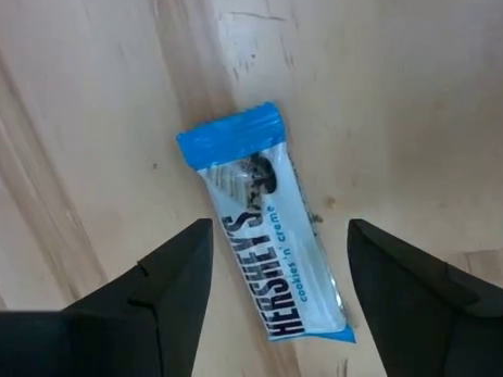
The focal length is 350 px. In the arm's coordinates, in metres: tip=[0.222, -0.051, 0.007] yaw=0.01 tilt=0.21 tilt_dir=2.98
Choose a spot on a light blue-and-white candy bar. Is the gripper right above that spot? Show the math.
Light blue-and-white candy bar: at (271, 250)
Where the gripper would land: (291, 230)
Gap right in the image ≈ -0.006 m
Gap up in the image ≈ -0.008 m
Image right, in the arm's axes = (cos(yaw), sin(yaw)) = (cos(0.01), sin(0.01)) = (1.000, 0.010)
Image up, in the arm's axes = (-sin(yaw), cos(yaw)) = (-0.010, 1.000)
Move = gap right × image right + gap up × image up = -0.006 × (1.000, 0.010) + (-0.008) × (-0.010, 1.000) = (-0.006, -0.008) m
Target = tip + move = (0.222, -0.051) + (-0.006, -0.008) = (0.216, -0.059) m
Distance to move = √((-0.006)² + (-0.008)²) = 0.010 m
Lined up (within 0.02 m)? 0.010 < 0.02, so yes
